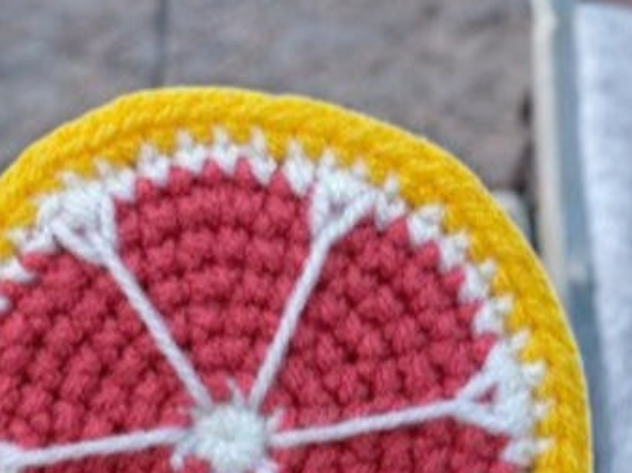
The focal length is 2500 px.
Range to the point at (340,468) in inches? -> 15.3 in
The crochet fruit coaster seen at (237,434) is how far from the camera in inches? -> 15.2 in
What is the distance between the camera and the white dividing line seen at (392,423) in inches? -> 15.2 in
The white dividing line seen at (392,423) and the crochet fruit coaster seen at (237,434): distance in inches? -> 0.9 in
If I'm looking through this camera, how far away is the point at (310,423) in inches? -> 15.2 in
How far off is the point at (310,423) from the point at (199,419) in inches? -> 0.7 in
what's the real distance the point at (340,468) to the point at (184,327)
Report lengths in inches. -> 1.3 in
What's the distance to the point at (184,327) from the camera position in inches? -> 15.3 in
